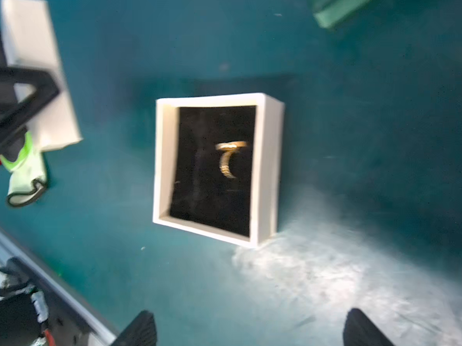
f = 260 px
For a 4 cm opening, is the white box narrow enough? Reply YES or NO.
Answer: NO
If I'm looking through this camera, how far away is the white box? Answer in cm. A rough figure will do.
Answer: 16
